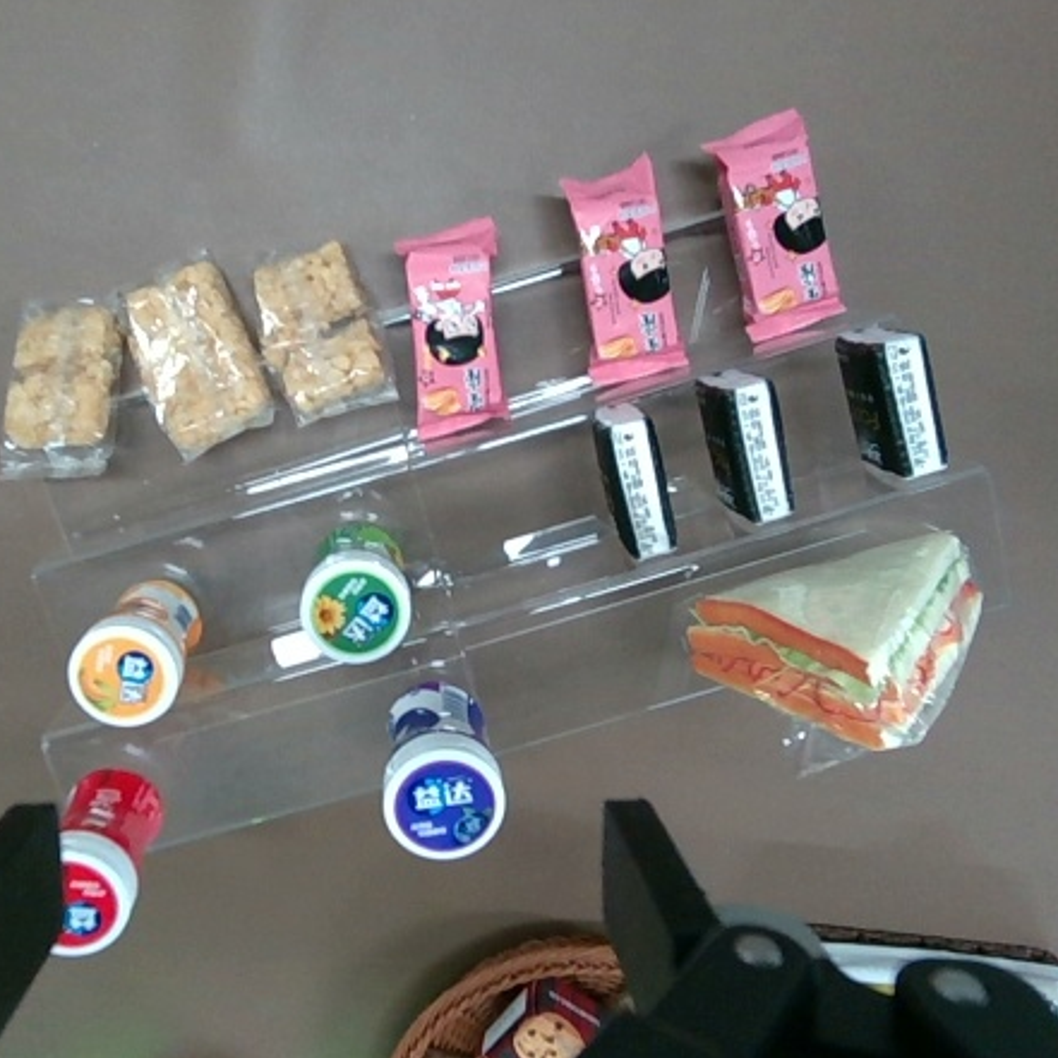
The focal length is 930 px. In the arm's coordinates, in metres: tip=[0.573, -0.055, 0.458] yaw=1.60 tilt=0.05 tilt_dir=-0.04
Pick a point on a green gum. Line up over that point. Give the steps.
Green gum: at (358, 596)
Spot straight below the gripper: (390, 449)
Offset right in the picture: about -0.013 m
Offset up in the picture: about -0.051 m
Picture right, in the arm's axes = (cos(yaw), sin(yaw)) = (cos(1.60), sin(1.60)) = (-0.029, 1.000)
Picture up, in the arm's axes = (-sin(yaw), cos(yaw)) = (-1.000, -0.029)
Move = offset right * picture right + offset up * picture up = -0.013 * (-0.029, 1.000) + (-0.051) * (-1.000, -0.029) = (0.051, -0.012) m
Goal = tip + move = (0.573, -0.055) + (0.051, -0.012) = (0.624, -0.067) m
Length of the move = sqrt(0.051^2 + (-0.012)^2) = 0.052 m
Lined up already (within 0.02 m)? 0.052 >= 0.02, so no
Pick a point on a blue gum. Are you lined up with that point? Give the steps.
Blue gum: at (442, 788)
Spot straight below the gripper: (390, 449)
Offset right in the picture: about 0.025 m
Offset up in the picture: about -0.123 m
Picture right, in the arm's axes = (cos(yaw), sin(yaw)) = (cos(1.60), sin(1.60)) = (-0.029, 1.000)
Picture up, in the arm's axes = (-sin(yaw), cos(yaw)) = (-1.000, -0.029)
Move = offset right * picture right + offset up * picture up = 0.025 * (-0.029, 1.000) + (-0.123) * (-1.000, -0.029) = (0.122, 0.029) m
Goal = tip + move = (0.573, -0.055) + (0.122, 0.029) = (0.695, -0.026) m
Length of the move = sqrt(0.122^2 + 0.029^2) = 0.125 m
Lined up (within 0.02 m)? 0.125 >= 0.02, so no
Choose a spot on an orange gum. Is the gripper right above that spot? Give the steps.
Orange gum: at (130, 658)
Spot straight below the gripper: (390, 449)
Offset right in the picture: about -0.128 m
Offset up in the picture: about -0.080 m
Picture right, in the arm's axes = (cos(yaw), sin(yaw)) = (cos(1.60), sin(1.60)) = (-0.029, 1.000)
Picture up, in the arm's axes = (-sin(yaw), cos(yaw)) = (-1.000, -0.029)
Move = offset right * picture right + offset up * picture up = -0.128 * (-0.029, 1.000) + (-0.080) * (-1.000, -0.029) = (0.084, -0.126) m
Goal = tip + move = (0.573, -0.055) + (0.084, -0.126) = (0.657, -0.181) m
Length of the move = sqrt(0.084^2 + (-0.126)^2) = 0.151 m
Lined up (within 0.02 m)? 0.151 >= 0.02, so no
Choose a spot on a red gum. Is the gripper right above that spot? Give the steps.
Red gum: at (104, 869)
Spot straight below the gripper: (390, 449)
Offset right in the picture: about -0.129 m
Offset up in the picture: about -0.158 m
Picture right, in the arm's axes = (cos(yaw), sin(yaw)) = (cos(1.60), sin(1.60)) = (-0.029, 1.000)
Picture up, in the arm's axes = (-sin(yaw), cos(yaw)) = (-1.000, -0.029)
Move = offset right * picture right + offset up * picture up = -0.129 * (-0.029, 1.000) + (-0.158) * (-1.000, -0.029) = (0.162, -0.124) m
Goal = tip + move = (0.573, -0.055) + (0.162, -0.124) = (0.735, -0.179) m
Length of the move = sqrt(0.162^2 + (-0.124)^2) = 0.204 m
Lined up (within 0.02 m)? 0.204 >= 0.02, so no
